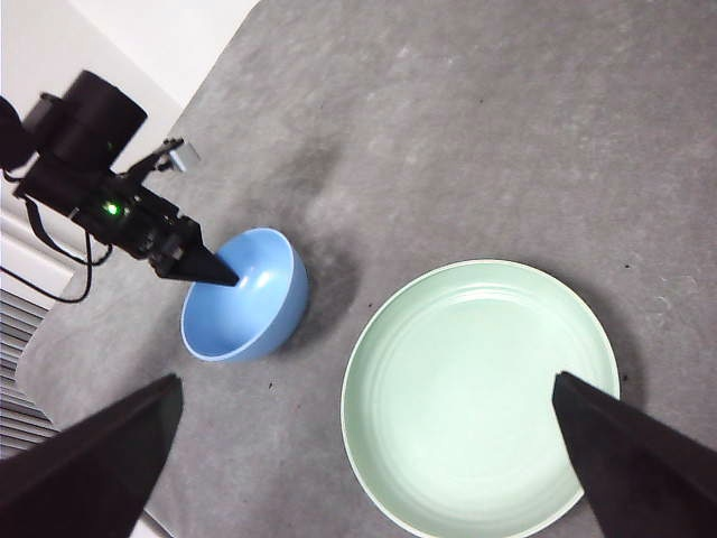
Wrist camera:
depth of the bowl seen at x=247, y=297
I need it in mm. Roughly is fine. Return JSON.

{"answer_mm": 519}

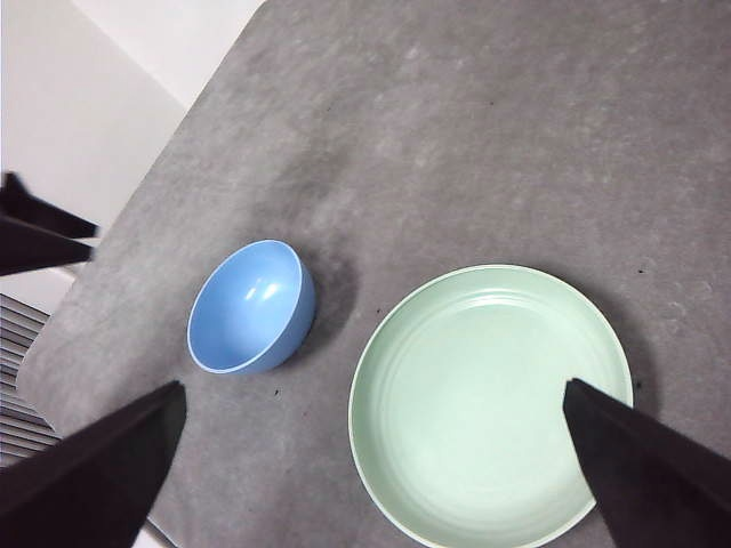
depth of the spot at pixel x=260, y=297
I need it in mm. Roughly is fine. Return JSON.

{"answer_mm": 526}

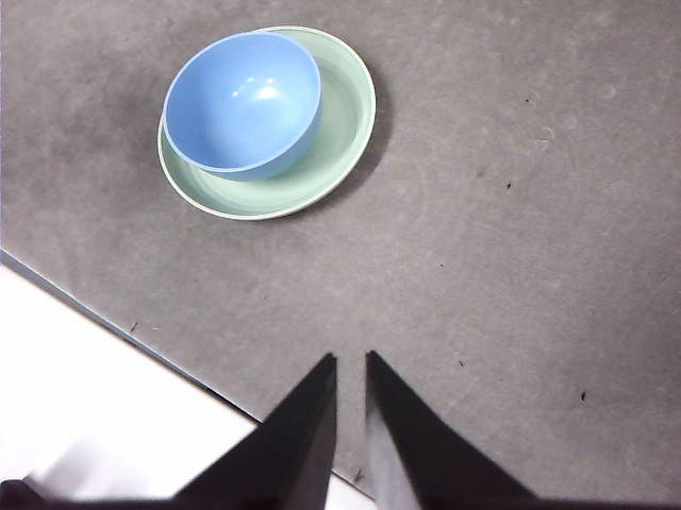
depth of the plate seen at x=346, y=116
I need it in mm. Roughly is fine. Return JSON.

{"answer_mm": 424}

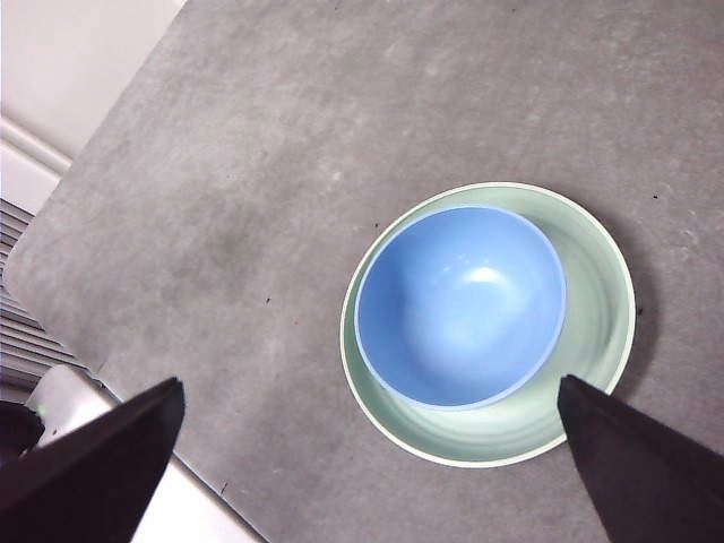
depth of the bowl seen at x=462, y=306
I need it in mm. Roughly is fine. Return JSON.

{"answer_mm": 375}

